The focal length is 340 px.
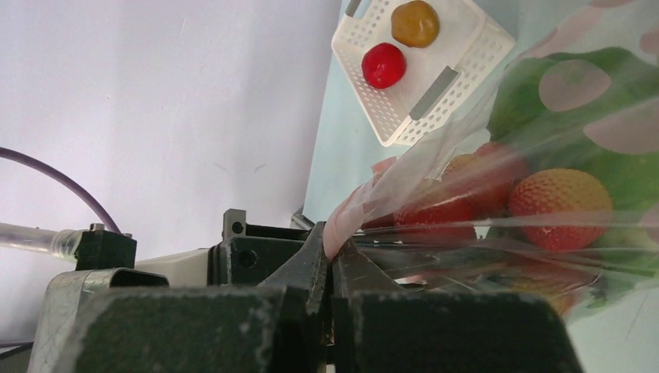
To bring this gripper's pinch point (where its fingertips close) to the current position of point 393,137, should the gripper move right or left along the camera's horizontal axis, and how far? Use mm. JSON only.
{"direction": "right", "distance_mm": 89}

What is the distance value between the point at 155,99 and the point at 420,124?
0.542m

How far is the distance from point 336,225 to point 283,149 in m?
0.759

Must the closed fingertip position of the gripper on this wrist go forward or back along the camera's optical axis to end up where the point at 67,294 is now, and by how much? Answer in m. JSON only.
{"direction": "back", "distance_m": 0.036}

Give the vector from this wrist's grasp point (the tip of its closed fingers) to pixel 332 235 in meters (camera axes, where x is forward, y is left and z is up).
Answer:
(-0.033, -0.001, 0.000)

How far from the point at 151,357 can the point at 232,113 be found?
79.4 cm

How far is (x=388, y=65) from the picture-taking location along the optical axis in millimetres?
554

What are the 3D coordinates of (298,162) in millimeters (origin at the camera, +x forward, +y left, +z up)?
(892, 89, 69)

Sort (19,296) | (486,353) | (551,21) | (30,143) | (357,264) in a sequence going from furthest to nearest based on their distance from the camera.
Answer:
1. (19,296)
2. (30,143)
3. (551,21)
4. (357,264)
5. (486,353)

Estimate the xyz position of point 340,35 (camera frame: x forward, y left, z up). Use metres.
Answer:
(0.636, -0.016, 0.292)

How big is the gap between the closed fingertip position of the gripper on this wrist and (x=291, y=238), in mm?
35

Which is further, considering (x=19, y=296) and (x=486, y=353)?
(x=19, y=296)

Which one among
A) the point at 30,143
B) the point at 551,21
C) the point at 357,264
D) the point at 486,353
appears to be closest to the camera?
the point at 486,353

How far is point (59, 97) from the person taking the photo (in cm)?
60.9

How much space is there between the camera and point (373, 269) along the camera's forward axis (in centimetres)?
9.0

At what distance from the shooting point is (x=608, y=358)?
316mm

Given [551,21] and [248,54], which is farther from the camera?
[248,54]

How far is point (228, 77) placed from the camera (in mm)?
749

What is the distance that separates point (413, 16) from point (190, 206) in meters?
0.611

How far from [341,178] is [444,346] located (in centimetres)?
70.9

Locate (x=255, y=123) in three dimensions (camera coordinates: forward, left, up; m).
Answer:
(0.806, 0.185, 0.154)

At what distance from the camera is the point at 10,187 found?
2.011ft

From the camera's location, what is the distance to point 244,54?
2.470 feet

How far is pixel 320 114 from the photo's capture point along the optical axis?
0.845 metres

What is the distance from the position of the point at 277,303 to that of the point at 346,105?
0.739m

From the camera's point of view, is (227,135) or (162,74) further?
(227,135)

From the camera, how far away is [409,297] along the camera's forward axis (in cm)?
3.4
